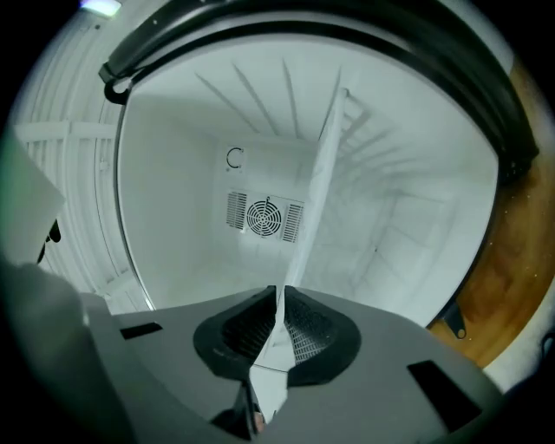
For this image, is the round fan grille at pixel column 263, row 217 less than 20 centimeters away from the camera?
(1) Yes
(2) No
(2) No
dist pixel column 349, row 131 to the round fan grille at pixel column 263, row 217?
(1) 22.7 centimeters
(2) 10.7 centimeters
(1) 22.7 centimeters
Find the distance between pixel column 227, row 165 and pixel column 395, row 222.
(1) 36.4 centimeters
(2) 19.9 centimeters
(1) 36.4 centimeters
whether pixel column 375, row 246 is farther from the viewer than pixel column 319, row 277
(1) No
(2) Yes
(1) No
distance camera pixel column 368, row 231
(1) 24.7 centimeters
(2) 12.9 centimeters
(1) 24.7 centimeters
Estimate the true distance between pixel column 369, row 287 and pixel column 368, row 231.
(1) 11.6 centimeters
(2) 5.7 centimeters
(1) 11.6 centimeters
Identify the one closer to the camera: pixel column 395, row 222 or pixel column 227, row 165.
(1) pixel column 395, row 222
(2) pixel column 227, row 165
(1) pixel column 395, row 222
